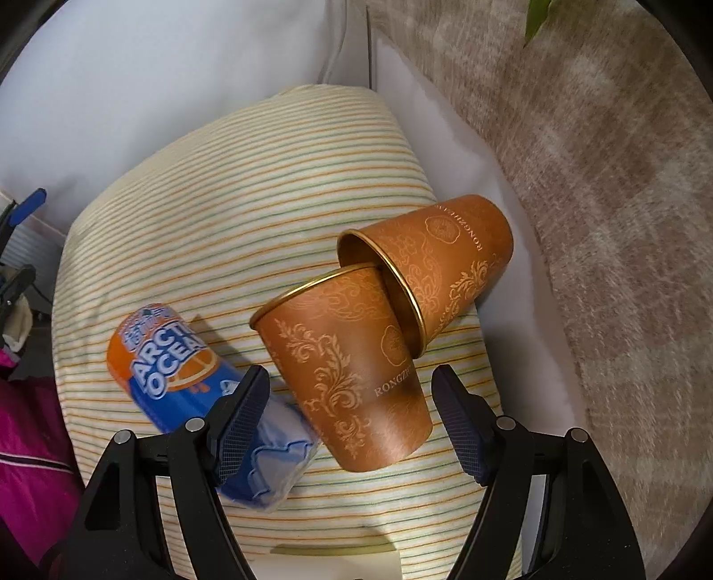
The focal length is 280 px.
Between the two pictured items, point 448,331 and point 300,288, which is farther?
point 448,331

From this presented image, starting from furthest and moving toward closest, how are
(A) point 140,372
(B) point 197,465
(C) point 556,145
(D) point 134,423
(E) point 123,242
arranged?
(E) point 123,242
(D) point 134,423
(A) point 140,372
(C) point 556,145
(B) point 197,465

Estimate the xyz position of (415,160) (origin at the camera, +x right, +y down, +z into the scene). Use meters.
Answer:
(0.053, -0.113, 0.205)

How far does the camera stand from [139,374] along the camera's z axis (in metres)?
0.104

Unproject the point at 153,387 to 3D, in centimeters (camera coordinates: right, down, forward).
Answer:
(-9.7, 4.4, 10.3)

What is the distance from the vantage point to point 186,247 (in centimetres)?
19.0

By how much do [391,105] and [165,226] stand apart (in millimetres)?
257

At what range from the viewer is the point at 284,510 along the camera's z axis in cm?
13.8

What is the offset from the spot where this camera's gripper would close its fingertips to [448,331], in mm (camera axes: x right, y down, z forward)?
(61, -14, 37)

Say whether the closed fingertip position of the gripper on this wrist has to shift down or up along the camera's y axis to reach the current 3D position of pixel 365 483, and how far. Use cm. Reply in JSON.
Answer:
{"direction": "down", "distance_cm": 8.0}

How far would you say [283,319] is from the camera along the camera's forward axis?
0.340 ft

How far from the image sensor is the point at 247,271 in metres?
0.181

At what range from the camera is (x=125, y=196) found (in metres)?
0.218

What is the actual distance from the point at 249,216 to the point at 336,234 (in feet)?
0.230

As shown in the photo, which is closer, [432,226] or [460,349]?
[432,226]

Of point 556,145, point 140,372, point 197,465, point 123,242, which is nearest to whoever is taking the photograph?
point 197,465

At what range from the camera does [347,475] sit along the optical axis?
145 millimetres

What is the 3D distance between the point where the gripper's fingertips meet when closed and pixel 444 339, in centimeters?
6.8

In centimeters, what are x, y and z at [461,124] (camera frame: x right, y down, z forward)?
(7.3, -11.4, 14.6)

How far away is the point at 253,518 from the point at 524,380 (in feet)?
0.680

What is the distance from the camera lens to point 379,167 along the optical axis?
200mm

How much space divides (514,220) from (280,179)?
0.562ft

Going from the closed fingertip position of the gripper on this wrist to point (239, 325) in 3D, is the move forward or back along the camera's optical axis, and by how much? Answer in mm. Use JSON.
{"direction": "forward", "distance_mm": 43}

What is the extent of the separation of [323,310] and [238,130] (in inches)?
9.30

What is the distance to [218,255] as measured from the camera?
7.33 inches

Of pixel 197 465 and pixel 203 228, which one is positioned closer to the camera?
pixel 197 465

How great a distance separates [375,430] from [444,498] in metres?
0.099
